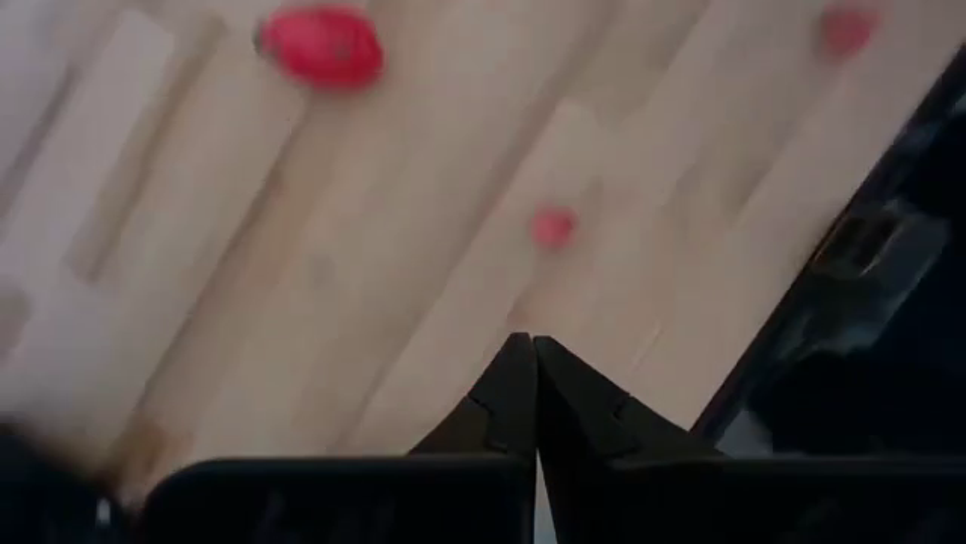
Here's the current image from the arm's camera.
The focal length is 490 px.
Query: If you read the image row by row starting at the bottom edge, which of the small red cherry-like fruit near (320, 40) or the small red cherry near (554, 219) comes up first?
Result: the small red cherry
Query: Which way should the small red cherry-like fruit near (320, 40) slide to get closer to the centre of the photo, right or left?
Result: right
